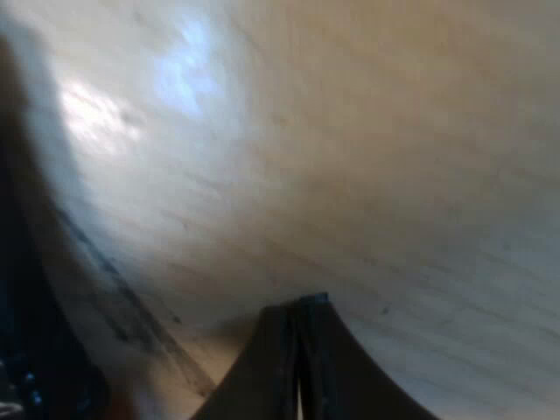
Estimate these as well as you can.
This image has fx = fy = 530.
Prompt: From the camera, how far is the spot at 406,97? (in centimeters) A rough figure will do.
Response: approx. 10 cm

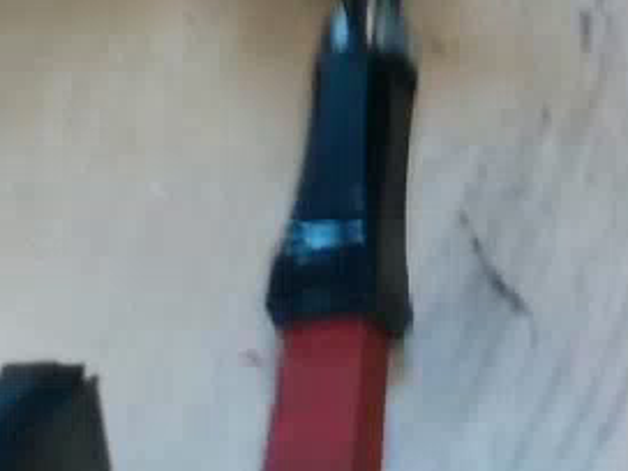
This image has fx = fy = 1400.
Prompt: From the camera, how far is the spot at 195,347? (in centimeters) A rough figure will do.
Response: approx. 34 cm

